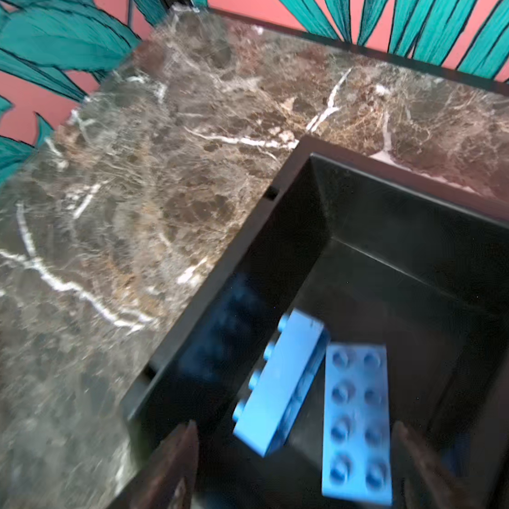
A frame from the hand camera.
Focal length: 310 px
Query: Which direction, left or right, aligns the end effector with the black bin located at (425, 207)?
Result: Right.
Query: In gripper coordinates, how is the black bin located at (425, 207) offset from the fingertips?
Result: 5.8 cm right, then 4.9 cm up, then 6.3 cm forward.
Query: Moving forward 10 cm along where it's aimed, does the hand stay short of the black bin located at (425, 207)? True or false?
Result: False.
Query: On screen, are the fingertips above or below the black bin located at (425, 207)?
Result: Below.
